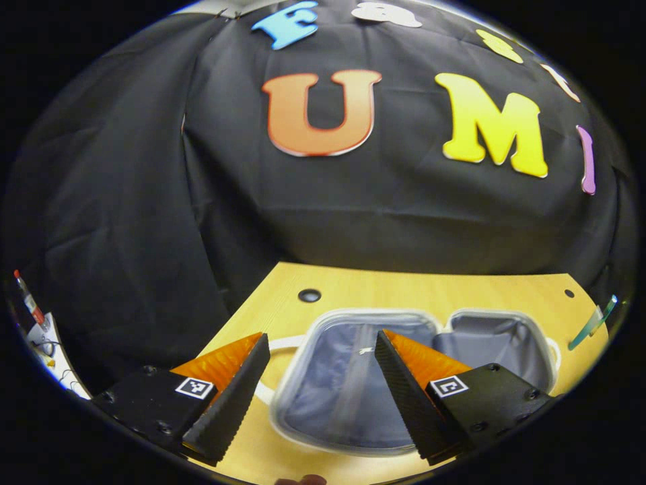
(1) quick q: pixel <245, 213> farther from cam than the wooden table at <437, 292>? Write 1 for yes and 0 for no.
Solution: 1
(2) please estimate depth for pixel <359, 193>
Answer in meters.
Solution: 0.494 m
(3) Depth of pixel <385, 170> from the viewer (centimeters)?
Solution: 46.0 cm
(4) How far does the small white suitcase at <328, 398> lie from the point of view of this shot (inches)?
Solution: 7.6 in
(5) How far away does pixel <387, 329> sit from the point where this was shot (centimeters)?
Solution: 29.8 cm
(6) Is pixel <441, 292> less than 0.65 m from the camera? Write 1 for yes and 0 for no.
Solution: 1
